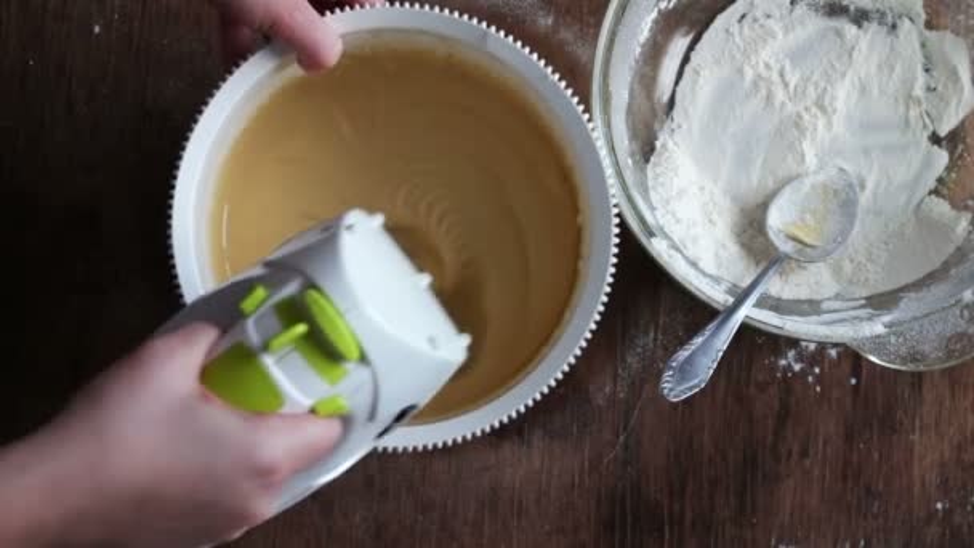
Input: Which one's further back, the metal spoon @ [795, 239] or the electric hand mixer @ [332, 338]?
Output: metal spoon
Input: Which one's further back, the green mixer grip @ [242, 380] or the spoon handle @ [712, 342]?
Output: spoon handle
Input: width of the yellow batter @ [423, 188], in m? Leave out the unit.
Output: 0.181
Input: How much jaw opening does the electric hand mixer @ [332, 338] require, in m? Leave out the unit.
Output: 0.100
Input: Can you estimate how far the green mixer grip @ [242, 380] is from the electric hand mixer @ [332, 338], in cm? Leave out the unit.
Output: 3.8
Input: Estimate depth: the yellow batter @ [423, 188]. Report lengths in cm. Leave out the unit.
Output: 78.9
